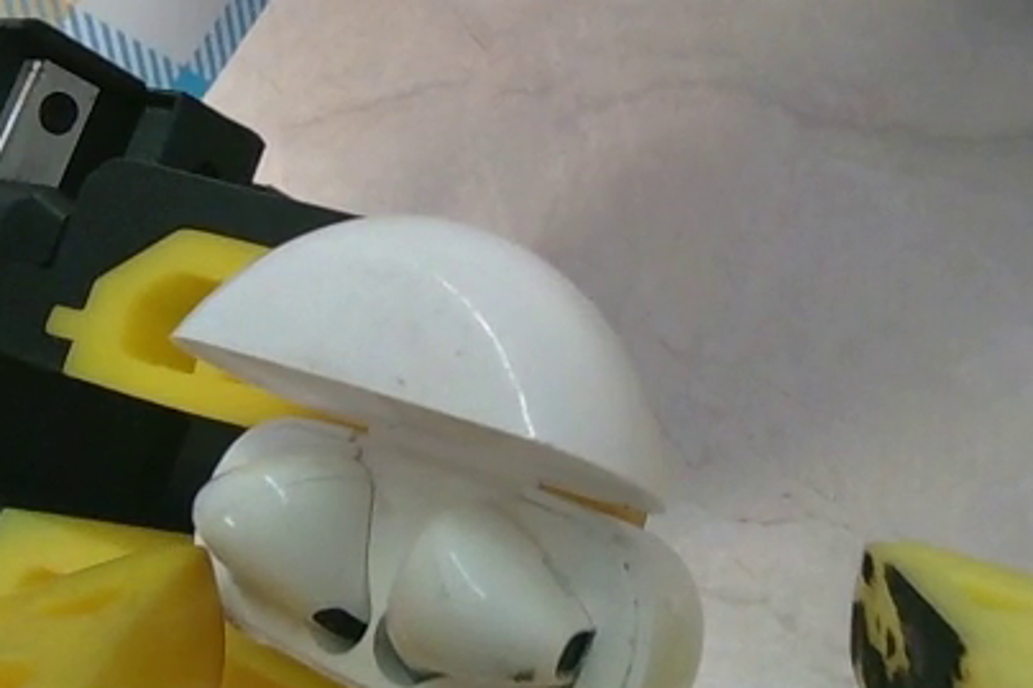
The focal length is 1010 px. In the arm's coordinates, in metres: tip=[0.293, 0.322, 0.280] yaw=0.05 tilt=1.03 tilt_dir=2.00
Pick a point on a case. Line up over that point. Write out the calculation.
Case: pixel (635, 653)
Spot straight below the gripper: (536, 597)
Error right in the image ≈ 0.015 m
Error up in the image ≈ -0.006 m
Image right, in the arm's axes = (cos(yaw), sin(yaw)) = (cos(0.05), sin(0.05)) = (0.999, 0.050)
Image up, in the arm's axes = (-sin(yaw), cos(yaw)) = (-0.050, 0.999)
Move = error right × image right + error up × image up = 0.015 × (0.999, 0.050) + (-0.006) × (-0.050, 0.999) = (0.015, -0.005) m
Target = tip + move = (0.293, 0.322) + (0.015, -0.005) = (0.308, 0.317) m
Distance to move = √(0.015² + (-0.005)²) = 0.016 m
Lined up before the move (within 0.02 m)? 0.016 < 0.02, so yes
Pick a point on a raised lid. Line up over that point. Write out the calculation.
Raised lid: pixel (418, 331)
Spot straight below the gripper: (536, 597)
Error right in the image ≈ 0.007 m (as if seen from straight overhead; perspective puts the point's pixel left of the landing spot)
Error up in the image ≈ 0.017 m
Image right, in the arm's axes = (cos(yaw), sin(yaw)) = (cos(0.05), sin(0.05)) = (0.999, 0.050)
Image up, in the arm's axes = (-sin(yaw), cos(yaw)) = (-0.050, 0.999)
Move = error right × image right + error up × image up = 0.007 × (0.999, 0.050) + 0.017 × (-0.050, 0.999) = (0.006, 0.017) m
Target = tip + move = (0.293, 0.322) + (0.006, 0.017) = (0.299, 0.339) m
Distance to move = √(0.006² + 0.017²) = 0.018 m
Lined up before the move (within 0.02 m)? 0.018 < 0.02, so yes
